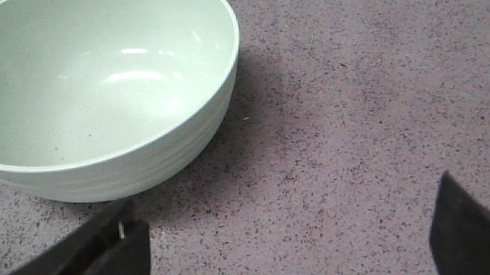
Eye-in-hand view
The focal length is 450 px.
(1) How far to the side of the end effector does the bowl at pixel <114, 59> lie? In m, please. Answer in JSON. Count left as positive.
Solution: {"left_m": 0.147}
